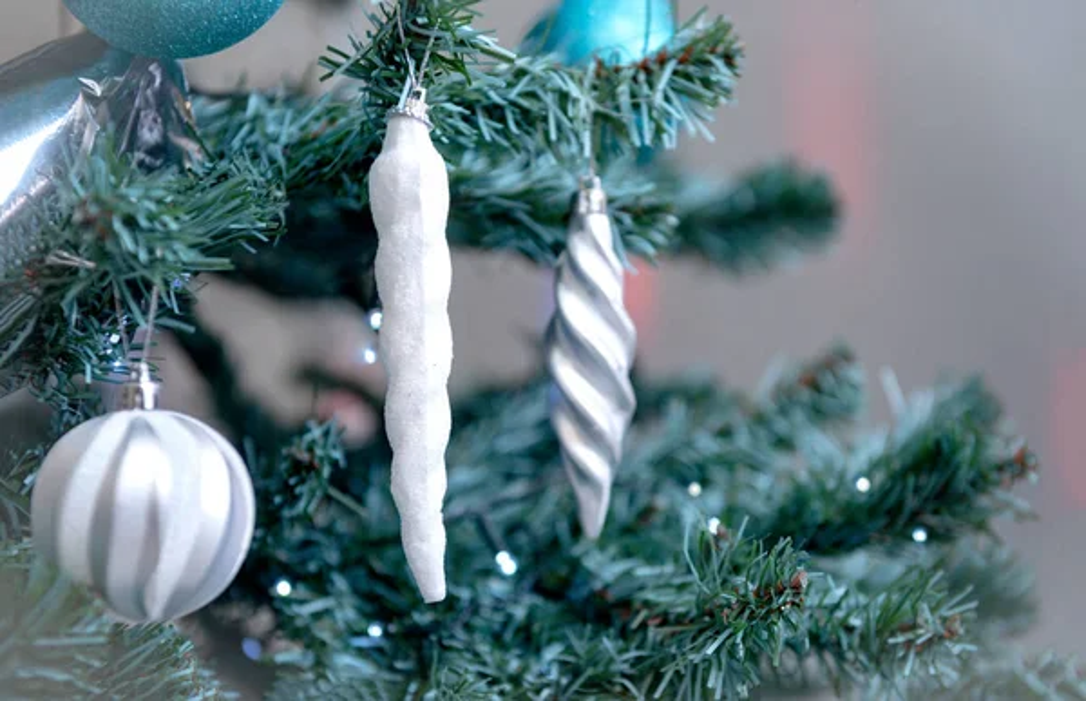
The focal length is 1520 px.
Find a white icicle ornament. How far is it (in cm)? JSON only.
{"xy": [417, 330], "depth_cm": 40.9}
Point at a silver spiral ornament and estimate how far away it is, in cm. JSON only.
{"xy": [590, 355], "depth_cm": 47.2}
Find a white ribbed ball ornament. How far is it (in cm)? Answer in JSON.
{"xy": [145, 511], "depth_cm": 37.9}
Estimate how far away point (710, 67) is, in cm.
47.3
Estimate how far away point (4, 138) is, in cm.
42.0
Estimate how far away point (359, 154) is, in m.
0.457
